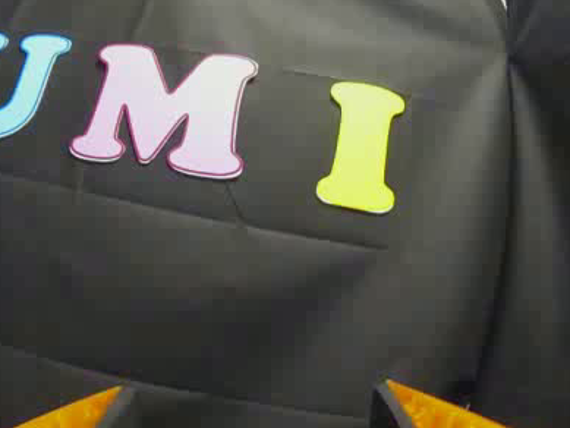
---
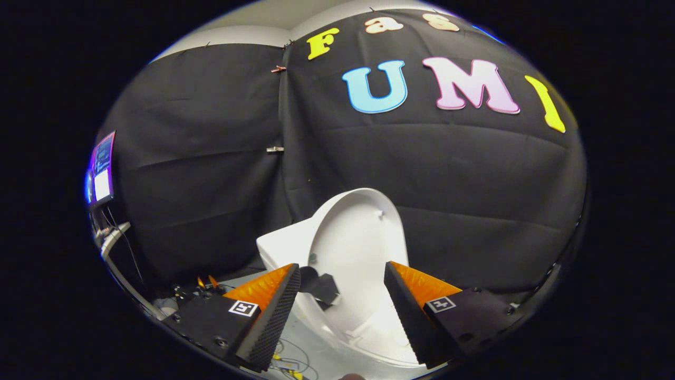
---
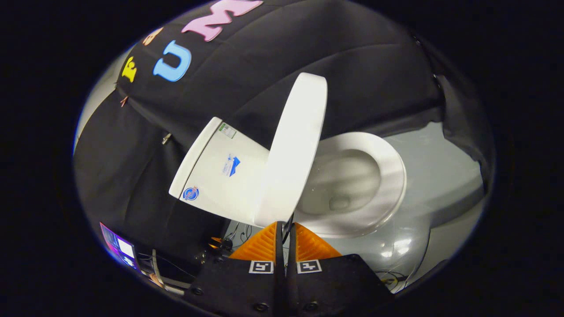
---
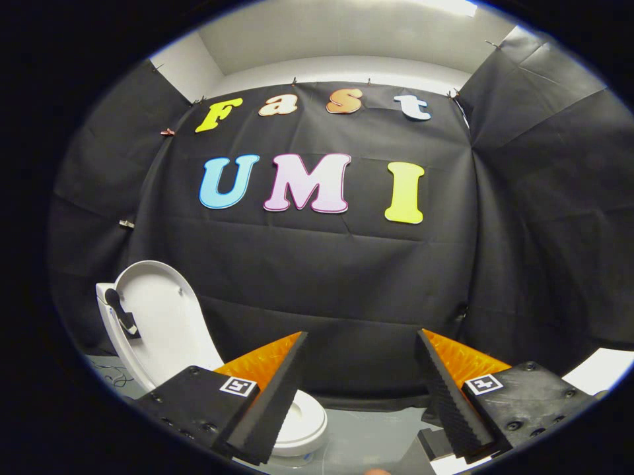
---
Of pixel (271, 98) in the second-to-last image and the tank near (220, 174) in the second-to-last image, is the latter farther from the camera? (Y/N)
N.
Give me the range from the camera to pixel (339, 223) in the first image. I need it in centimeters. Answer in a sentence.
The depth is 93 centimetres.
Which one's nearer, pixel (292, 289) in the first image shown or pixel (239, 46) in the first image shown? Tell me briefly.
pixel (292, 289) in the first image shown
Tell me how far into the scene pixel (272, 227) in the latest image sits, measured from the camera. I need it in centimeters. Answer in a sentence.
The depth is 90 centimetres.
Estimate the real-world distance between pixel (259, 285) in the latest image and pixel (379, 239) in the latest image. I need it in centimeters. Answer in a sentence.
That's roughly 52 centimetres.
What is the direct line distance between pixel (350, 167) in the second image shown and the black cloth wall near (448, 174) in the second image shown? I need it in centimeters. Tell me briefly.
Estimated: 47 centimetres.
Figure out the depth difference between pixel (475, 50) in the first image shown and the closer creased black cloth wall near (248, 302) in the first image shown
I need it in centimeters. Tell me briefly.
Approximately 20 centimetres.
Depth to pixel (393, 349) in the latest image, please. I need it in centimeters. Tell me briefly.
Depth: 70 centimetres.
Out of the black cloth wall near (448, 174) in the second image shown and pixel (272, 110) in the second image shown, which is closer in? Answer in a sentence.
The black cloth wall near (448, 174) in the second image shown is nearer.
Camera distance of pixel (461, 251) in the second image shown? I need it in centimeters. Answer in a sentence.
That's 57 centimetres.
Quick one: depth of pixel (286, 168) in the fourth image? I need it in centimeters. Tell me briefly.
Maybe 97 centimetres.
